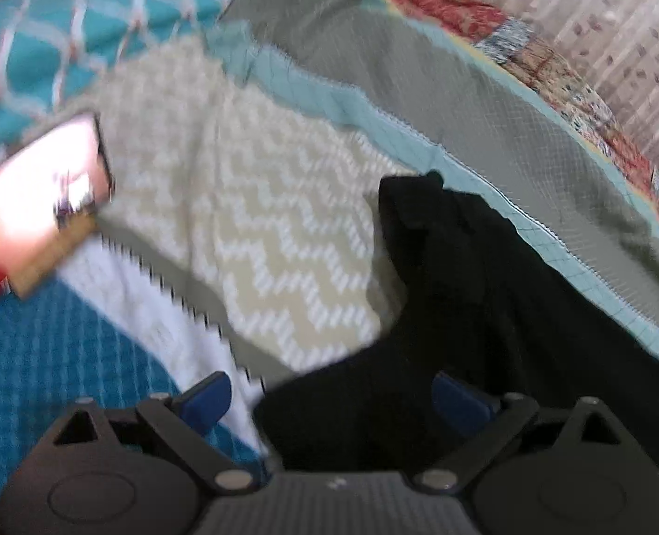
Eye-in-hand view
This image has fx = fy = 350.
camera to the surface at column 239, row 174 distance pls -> It's 27.6 cm away.
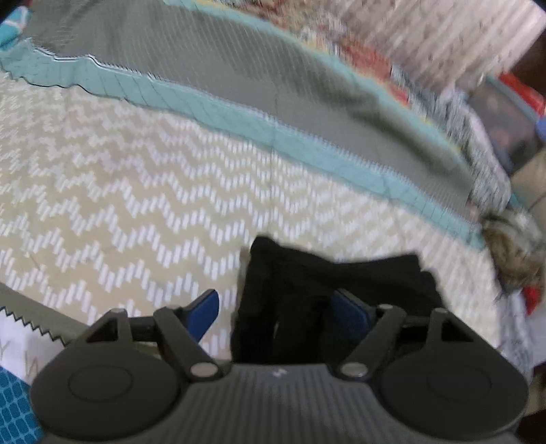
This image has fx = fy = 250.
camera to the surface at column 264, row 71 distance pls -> It's 42.6 cm away.
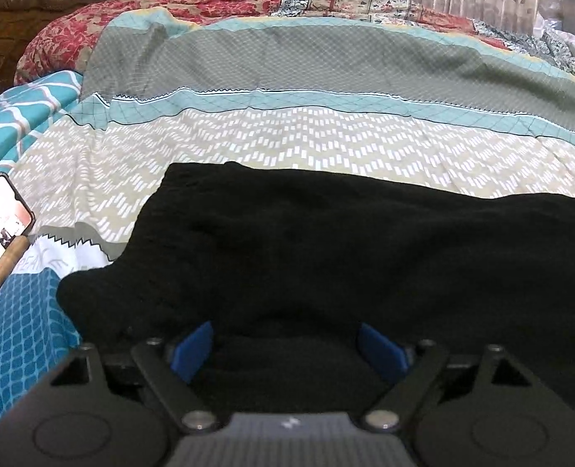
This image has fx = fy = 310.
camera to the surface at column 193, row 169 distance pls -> It's 20.9 cm away.
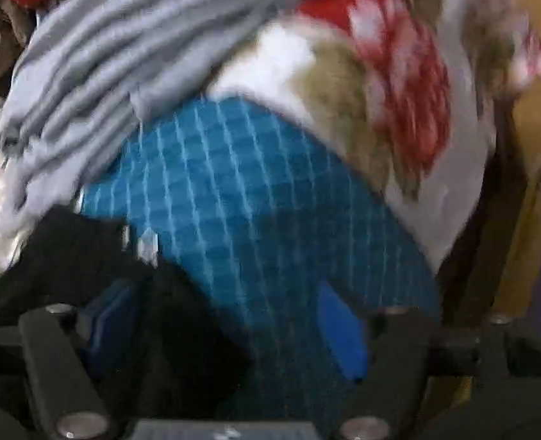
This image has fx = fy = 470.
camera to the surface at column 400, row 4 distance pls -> It's 29.3 cm away.
